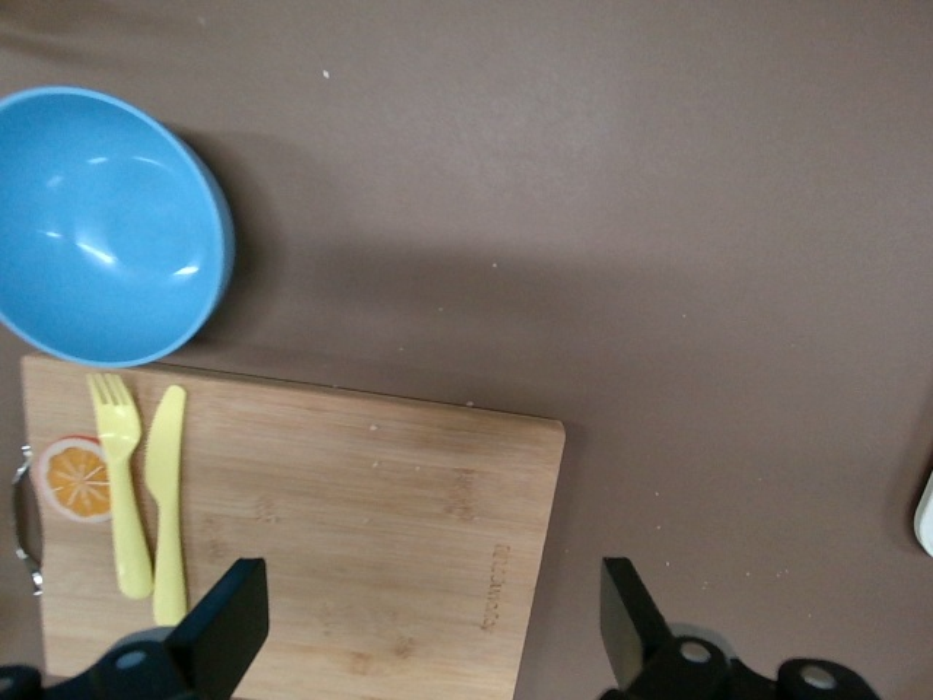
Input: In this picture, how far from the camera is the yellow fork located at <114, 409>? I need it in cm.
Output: The camera is 33.7 cm from the yellow fork located at <114, 409>.
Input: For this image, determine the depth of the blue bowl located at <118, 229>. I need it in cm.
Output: 31.6 cm from the camera.
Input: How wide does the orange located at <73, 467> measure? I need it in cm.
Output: roughly 4.4 cm
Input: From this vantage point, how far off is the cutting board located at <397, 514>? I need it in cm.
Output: It's roughly 35.7 cm from the lens.
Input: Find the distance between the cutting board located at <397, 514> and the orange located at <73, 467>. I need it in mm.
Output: About 204 mm, straight-line.
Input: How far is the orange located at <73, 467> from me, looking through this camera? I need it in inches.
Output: Maybe 13.8 in.
